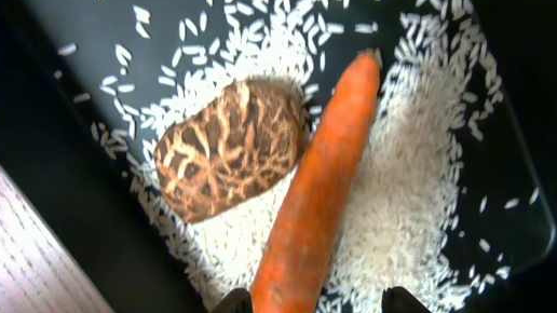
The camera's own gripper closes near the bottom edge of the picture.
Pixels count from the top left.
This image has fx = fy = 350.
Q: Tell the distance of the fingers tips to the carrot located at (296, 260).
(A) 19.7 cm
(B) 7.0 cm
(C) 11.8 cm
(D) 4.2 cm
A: (D) 4.2 cm
